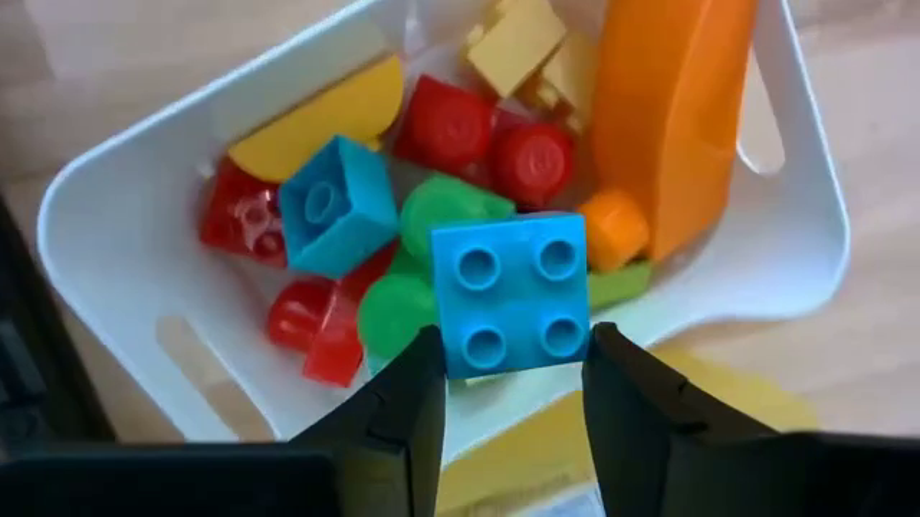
Swinging the camera to the right, is the red two-stud block seen at <311, 325> lost from view earlier or later than the middle of the current shot? earlier
If this photo were turned upside down, which would then appear higher in it: the red two-stud block seen at <311, 325> or the orange block seen at <676, 43>? the red two-stud block
Imagine arms parked at each side of the frame. Which arm, right or left, would need to stretch less to reach the orange block seen at <676, 43>? right
Could the gripper sweep through the whole left half of the photo and hit the orange block seen at <676, 43>? no
Does moving the red two-stud block seen at <311, 325> rightward, as the camera sees it, eat into the gap between it and the blue block seen at <509, 263>? yes
Suppose a depth sensor read the blue block seen at <509, 263> as exactly as far away as the red two-stud block seen at <311, 325>, and the reading for the red two-stud block seen at <311, 325> was accurate. Was the reading for the blue block seen at <509, 263> too low or too high? too high
